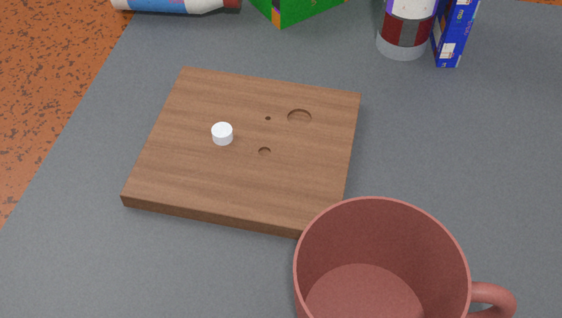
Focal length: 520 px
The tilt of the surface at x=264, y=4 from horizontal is 90 deg.
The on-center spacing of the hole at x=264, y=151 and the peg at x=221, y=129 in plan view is 0.03 meters.
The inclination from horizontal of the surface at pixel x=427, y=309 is 82 deg.
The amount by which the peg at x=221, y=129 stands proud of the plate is 0.01 meters.
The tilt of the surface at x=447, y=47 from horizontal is 90 deg.
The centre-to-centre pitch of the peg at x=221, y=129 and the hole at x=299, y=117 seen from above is 0.06 meters.
